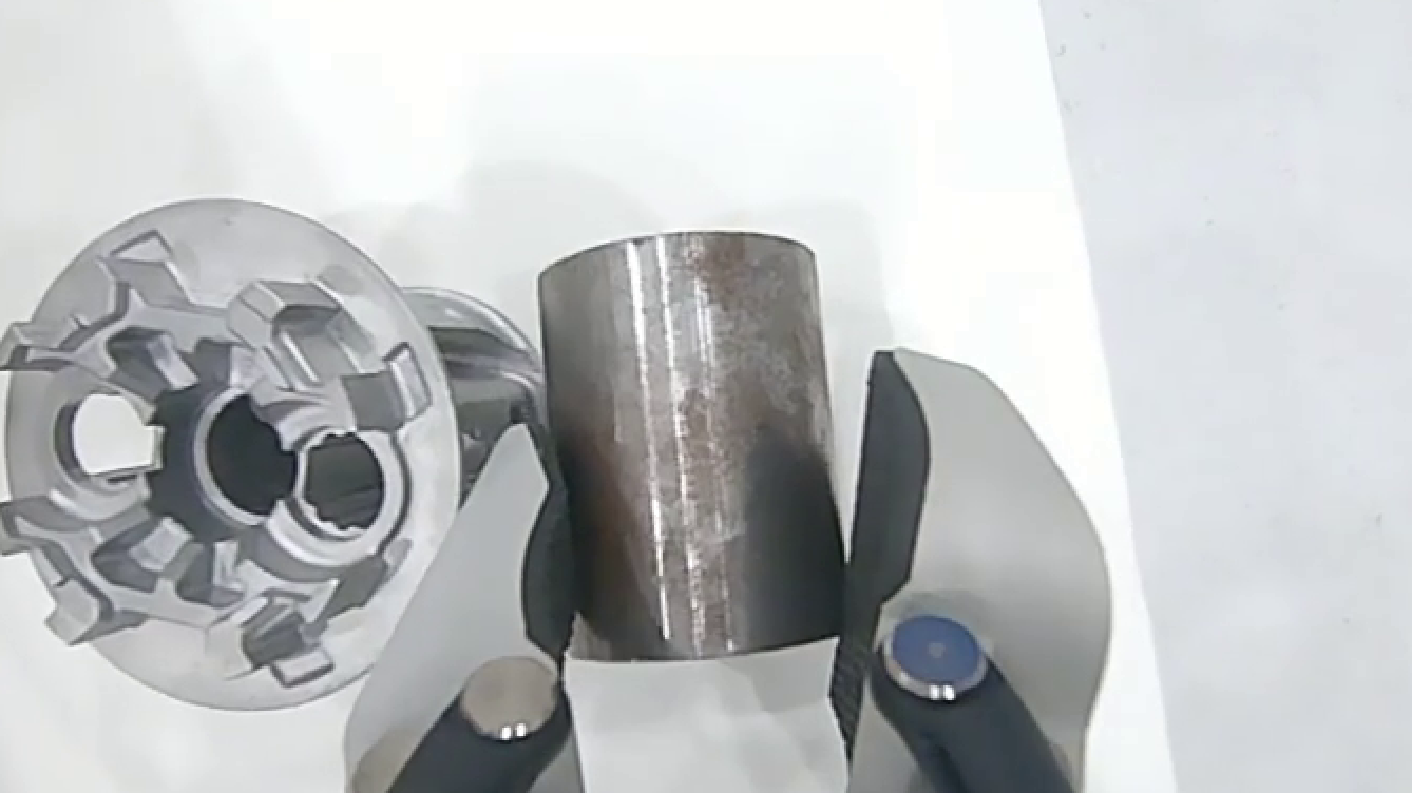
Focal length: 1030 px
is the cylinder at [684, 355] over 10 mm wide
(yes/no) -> Yes
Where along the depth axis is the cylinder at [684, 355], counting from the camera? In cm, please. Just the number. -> 10.6
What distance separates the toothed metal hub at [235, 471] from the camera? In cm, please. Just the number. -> 11.9
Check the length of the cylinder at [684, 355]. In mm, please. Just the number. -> 44
